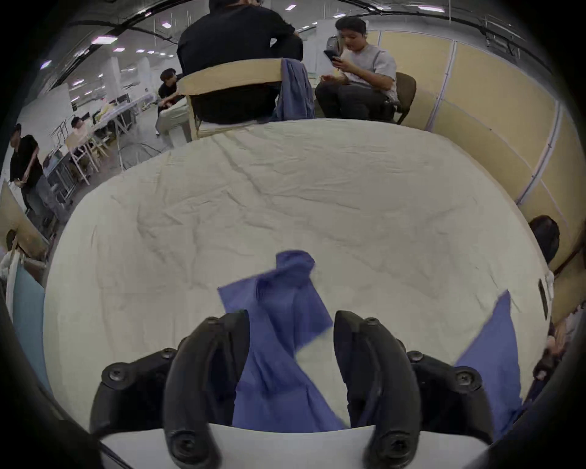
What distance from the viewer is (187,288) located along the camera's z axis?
0.183 metres

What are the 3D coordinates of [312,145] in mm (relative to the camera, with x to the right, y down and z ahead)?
(48, -223, 391)

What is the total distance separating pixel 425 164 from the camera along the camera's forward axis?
39.1cm

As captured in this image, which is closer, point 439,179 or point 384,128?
point 439,179

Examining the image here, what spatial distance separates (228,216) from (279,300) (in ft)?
0.493

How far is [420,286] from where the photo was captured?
0.188m

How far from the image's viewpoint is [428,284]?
189mm

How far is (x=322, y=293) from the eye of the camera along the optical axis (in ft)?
0.615

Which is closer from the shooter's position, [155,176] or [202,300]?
[202,300]

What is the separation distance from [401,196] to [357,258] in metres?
0.183

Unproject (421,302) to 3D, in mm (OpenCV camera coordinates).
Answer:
(166, 87, 175)

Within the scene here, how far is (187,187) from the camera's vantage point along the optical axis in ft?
0.967

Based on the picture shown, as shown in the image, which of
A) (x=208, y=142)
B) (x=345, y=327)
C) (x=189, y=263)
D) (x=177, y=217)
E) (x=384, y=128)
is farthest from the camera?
(x=384, y=128)

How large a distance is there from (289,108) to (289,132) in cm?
19.8

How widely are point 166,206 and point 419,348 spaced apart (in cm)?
44.7

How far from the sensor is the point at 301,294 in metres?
0.180

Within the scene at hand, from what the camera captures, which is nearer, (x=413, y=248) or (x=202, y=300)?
(x=202, y=300)

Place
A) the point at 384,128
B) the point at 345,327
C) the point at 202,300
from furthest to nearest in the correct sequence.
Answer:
the point at 384,128 > the point at 202,300 > the point at 345,327

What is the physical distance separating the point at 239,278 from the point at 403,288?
20.6 centimetres

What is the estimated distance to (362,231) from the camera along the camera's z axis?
239 mm

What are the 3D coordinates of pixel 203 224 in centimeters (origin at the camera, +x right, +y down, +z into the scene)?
(-13.6, -1.7, 24.2)

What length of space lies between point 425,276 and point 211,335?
0.261 meters

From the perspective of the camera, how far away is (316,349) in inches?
5.96
